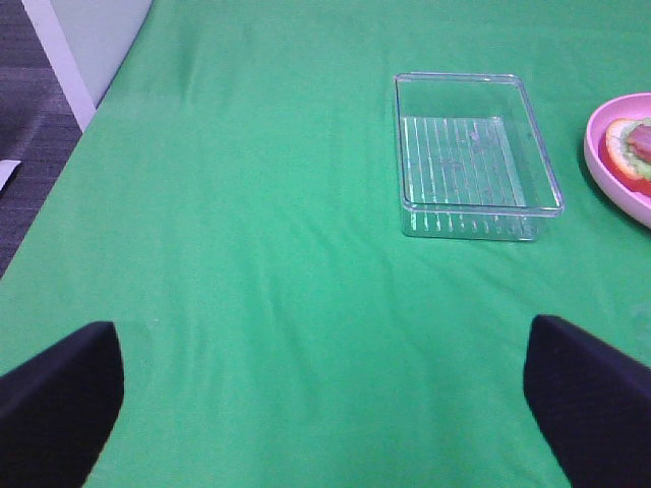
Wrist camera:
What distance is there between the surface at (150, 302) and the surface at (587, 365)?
37.1 centimetres.
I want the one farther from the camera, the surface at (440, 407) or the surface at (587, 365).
The surface at (440, 407).
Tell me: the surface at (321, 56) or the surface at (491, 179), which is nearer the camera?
The surface at (491, 179).
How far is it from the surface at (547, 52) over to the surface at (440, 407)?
50.5 centimetres.
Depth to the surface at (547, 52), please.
65.7 centimetres.
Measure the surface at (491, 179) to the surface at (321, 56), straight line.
27.9 centimetres.
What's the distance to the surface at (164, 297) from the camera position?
41.5 centimetres.
